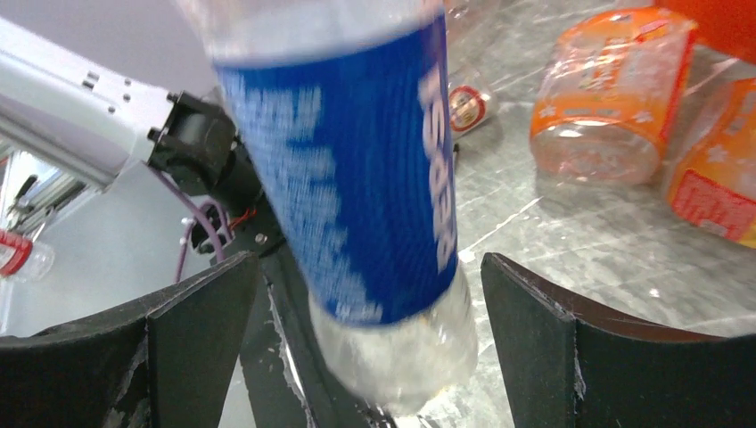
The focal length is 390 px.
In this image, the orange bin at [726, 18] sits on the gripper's right.
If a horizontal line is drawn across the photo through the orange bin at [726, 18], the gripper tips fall below it.
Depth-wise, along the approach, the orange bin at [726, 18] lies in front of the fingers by 10 inches.
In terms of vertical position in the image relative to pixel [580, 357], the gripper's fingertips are further up.
